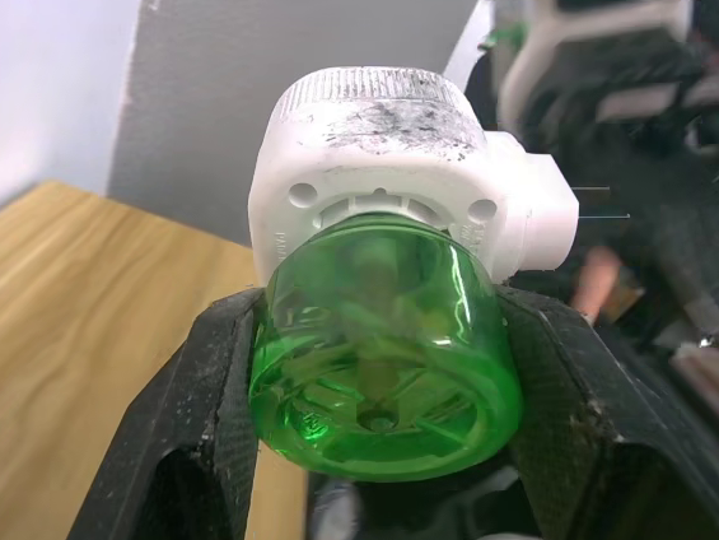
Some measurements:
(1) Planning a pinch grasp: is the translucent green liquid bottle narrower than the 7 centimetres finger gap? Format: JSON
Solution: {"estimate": true}
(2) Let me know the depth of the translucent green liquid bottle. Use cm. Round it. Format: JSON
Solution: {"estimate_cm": 7}
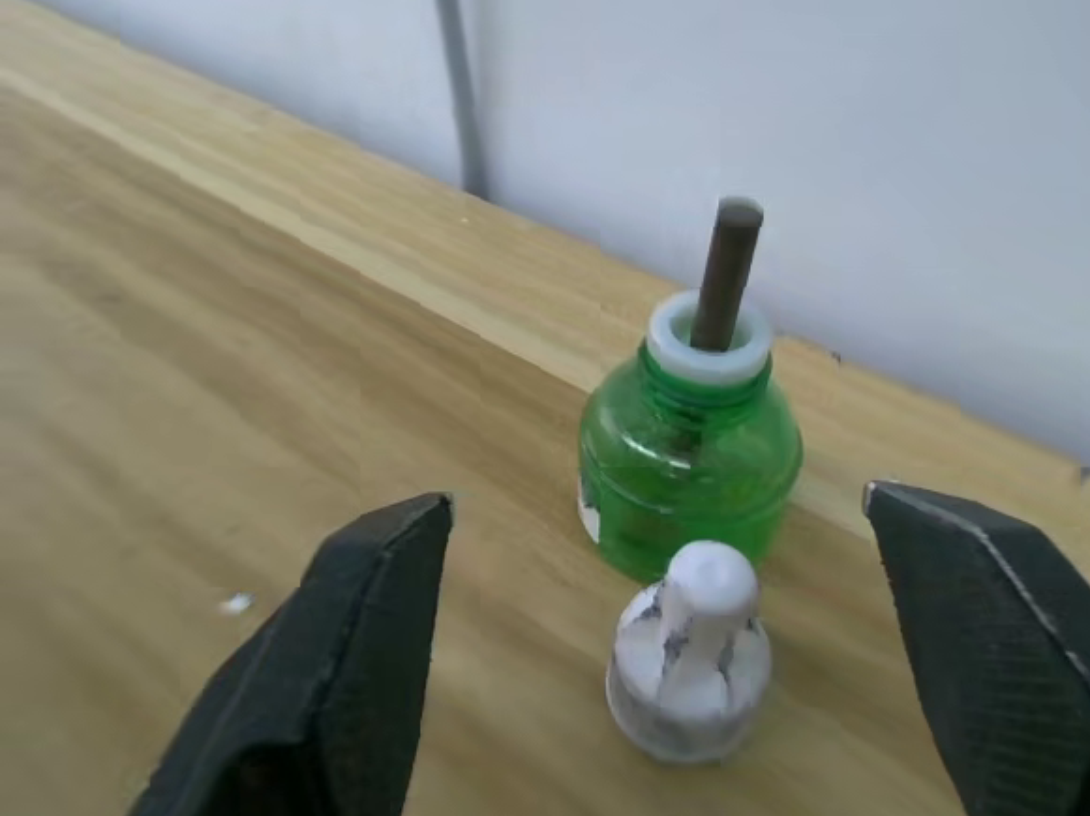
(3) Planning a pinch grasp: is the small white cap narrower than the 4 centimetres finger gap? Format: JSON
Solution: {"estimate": true}
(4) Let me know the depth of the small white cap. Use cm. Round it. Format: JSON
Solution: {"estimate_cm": 11}
